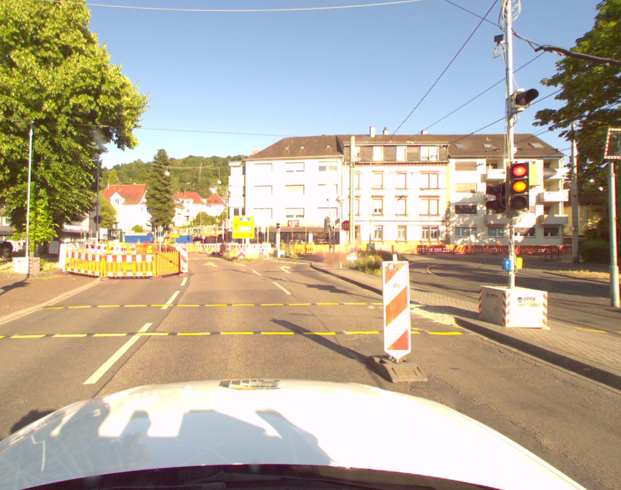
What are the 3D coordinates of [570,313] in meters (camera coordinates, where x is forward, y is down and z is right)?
(9.57, 1.51, 5.67)

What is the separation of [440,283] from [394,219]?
35.2 meters

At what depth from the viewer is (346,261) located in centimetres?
2212

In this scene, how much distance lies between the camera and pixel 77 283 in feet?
40.8

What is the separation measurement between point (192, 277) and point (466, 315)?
11021 mm

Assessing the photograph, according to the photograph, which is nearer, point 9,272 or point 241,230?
point 9,272

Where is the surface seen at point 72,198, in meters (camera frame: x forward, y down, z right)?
(15.11, -2.05, -10.74)

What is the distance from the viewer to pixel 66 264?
14.4 m

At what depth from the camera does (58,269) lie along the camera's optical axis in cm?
1487

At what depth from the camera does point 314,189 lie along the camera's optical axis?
161 ft

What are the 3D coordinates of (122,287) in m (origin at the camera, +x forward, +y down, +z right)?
(11.76, 1.44, -6.42)

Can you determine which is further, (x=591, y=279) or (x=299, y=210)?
(x=299, y=210)

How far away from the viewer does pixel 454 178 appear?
50.7 metres

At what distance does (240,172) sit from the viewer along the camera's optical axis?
164 feet

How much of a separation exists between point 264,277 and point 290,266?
20.4 ft

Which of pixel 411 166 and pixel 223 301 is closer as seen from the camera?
pixel 223 301

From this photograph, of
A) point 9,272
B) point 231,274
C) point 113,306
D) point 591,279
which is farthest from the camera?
point 591,279

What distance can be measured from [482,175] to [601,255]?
25.1m

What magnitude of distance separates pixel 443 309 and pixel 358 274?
7.65 meters

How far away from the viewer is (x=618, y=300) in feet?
39.9

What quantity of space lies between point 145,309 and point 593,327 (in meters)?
8.92

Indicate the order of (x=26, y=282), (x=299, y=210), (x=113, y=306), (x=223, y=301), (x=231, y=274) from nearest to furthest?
(x=113, y=306)
(x=223, y=301)
(x=26, y=282)
(x=231, y=274)
(x=299, y=210)

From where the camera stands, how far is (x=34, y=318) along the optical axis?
269 inches
